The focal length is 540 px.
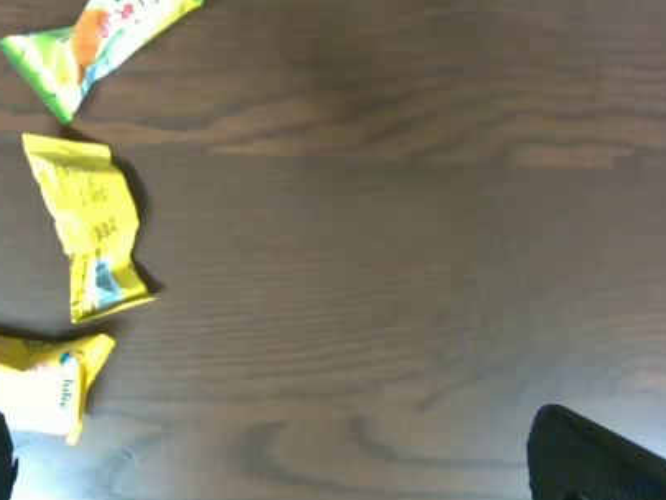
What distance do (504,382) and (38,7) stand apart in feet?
1.355

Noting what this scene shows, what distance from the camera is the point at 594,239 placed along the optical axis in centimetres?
44.9

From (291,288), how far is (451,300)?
0.397 ft

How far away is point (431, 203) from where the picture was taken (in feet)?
1.319

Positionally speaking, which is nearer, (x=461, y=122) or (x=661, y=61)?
(x=461, y=122)

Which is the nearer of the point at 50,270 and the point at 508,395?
the point at 50,270

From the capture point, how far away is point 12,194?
11.98 inches

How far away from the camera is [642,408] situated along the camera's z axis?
45.9 centimetres

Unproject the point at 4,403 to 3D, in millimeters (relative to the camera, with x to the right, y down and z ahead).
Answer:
(-182, 85, 273)

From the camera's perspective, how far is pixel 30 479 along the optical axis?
0.989ft

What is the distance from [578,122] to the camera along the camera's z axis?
44.9 cm

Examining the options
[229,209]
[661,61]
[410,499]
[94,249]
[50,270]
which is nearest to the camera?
[94,249]

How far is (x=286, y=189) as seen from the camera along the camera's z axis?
365mm

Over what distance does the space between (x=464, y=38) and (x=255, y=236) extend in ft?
0.722

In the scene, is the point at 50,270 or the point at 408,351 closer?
the point at 50,270

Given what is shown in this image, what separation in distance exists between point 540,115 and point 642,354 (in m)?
0.208

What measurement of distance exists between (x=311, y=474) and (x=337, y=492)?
0.92 inches

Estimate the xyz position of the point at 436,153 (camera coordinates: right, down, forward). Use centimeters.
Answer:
(7.4, -7.0, 40.5)

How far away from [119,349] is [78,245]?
0.247 feet

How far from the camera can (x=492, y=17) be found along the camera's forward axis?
0.426m

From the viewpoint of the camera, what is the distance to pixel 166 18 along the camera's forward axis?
319 millimetres

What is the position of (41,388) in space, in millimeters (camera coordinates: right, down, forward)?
(-163, 78, 279)

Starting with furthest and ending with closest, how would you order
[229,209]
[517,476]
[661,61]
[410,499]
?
1. [661,61]
2. [517,476]
3. [410,499]
4. [229,209]
